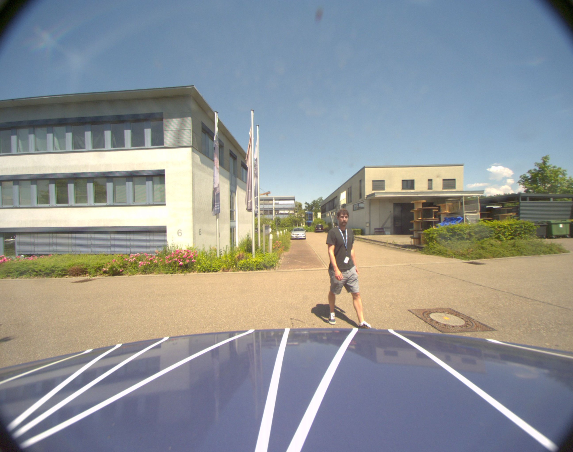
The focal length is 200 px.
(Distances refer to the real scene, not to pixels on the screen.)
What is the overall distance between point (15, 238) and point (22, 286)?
43.1ft

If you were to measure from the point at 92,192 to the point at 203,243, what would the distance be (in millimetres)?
7092

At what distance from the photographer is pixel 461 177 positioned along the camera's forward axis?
2585 centimetres

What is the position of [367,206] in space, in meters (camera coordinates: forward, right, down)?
(26.52, 10.57, -2.87)

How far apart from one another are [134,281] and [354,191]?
98.3 ft

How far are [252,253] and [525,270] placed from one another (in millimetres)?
9308

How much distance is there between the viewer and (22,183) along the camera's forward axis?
12.4 metres

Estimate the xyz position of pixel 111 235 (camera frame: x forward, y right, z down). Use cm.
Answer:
(1188, -1040, 43)

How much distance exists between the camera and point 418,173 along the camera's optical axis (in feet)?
85.6

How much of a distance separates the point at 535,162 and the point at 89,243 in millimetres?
39862

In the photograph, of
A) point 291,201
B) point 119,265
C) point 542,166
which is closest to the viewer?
point 119,265

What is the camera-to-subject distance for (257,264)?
7.59 meters

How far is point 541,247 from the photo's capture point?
29.3 feet

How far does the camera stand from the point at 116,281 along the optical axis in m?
7.36

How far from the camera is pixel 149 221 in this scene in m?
11.5

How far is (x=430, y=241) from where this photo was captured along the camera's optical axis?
10.1m

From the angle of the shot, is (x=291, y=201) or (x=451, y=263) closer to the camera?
(x=451, y=263)

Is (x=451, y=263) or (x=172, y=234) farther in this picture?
(x=172, y=234)

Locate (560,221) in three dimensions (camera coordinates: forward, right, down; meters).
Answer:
(14.37, 19.52, -0.46)

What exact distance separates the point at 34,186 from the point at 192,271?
13370mm

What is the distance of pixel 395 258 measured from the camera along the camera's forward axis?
9.69 metres

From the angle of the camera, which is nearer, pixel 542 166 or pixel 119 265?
pixel 119 265

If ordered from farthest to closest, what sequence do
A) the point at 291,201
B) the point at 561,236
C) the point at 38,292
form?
the point at 291,201
the point at 561,236
the point at 38,292
